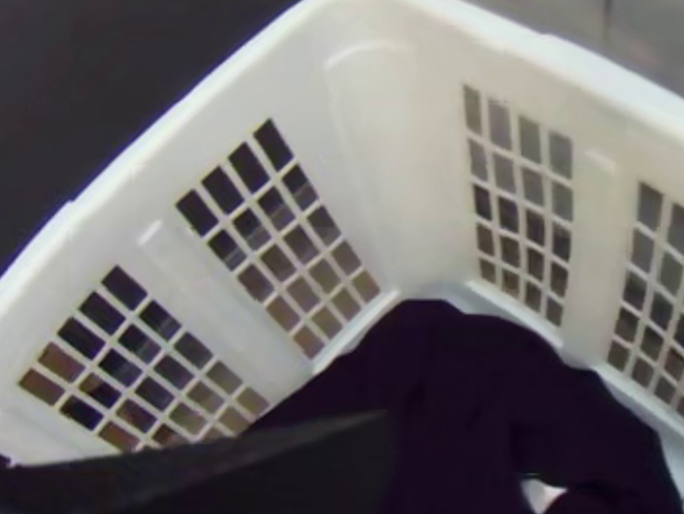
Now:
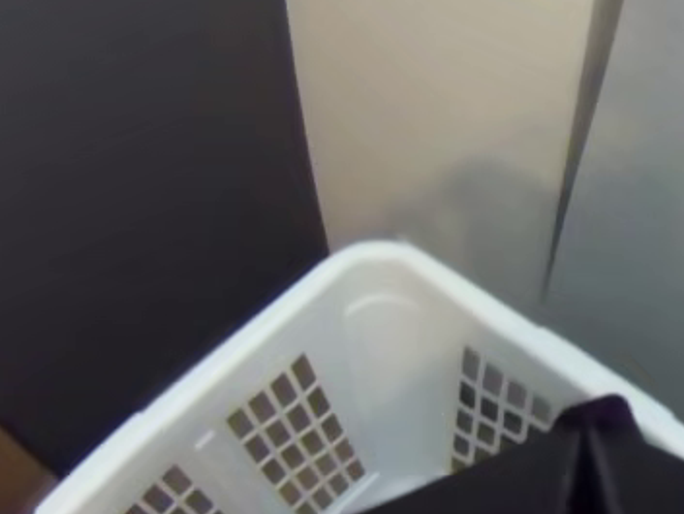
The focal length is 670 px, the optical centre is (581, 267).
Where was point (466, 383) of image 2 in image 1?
[472, 140]
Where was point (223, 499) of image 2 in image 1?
[193, 317]
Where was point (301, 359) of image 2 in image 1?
[267, 126]
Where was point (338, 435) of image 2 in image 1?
[334, 235]
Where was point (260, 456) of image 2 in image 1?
[233, 261]
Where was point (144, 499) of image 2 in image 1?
[83, 312]
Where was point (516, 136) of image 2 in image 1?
out of view
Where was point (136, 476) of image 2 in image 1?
[65, 281]
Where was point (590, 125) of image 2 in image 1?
out of view
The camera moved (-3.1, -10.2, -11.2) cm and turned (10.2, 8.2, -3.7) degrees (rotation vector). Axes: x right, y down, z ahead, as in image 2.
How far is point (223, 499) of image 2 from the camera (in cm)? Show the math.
Match in image 1: (193, 317)
Lens distortion: too large to triangulate
Estimated depth ≈ 43.6 cm
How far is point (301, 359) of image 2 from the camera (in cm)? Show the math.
Match in image 1: (267, 126)
Lens distortion: too large to triangulate
Estimated depth ≈ 46.2 cm
